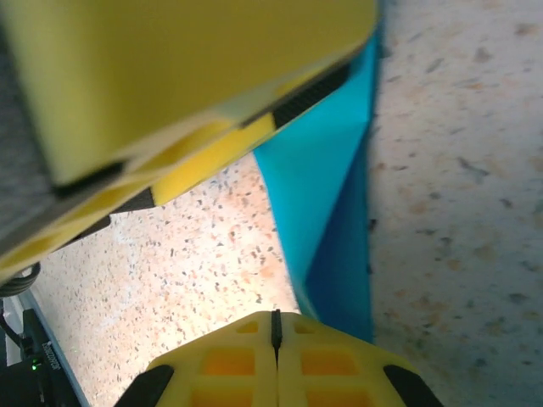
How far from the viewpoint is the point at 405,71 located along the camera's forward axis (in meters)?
0.076

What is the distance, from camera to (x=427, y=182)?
75 millimetres

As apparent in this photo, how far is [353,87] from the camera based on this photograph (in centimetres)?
8.4

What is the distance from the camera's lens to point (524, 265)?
0.064 m

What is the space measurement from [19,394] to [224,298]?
1.039 feet

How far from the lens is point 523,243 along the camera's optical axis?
0.210 feet

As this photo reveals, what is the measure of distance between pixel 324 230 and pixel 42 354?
0.385m

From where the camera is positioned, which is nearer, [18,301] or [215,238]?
[215,238]

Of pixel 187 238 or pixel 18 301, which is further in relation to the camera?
pixel 18 301

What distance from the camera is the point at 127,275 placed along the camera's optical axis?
0.647ft

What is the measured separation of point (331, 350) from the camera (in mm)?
70

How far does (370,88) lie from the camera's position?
8.1 centimetres

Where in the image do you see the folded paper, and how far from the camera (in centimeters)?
(331, 203), 9.3 centimeters

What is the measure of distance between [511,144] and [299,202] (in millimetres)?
54

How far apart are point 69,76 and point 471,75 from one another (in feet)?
0.240

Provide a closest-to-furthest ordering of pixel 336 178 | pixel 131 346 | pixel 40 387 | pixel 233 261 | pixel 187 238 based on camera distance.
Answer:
pixel 336 178 → pixel 233 261 → pixel 187 238 → pixel 131 346 → pixel 40 387

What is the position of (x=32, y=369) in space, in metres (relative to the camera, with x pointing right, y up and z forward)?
(-0.241, -0.163, 0.330)

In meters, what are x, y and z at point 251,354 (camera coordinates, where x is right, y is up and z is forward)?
(-0.004, -0.031, 0.069)
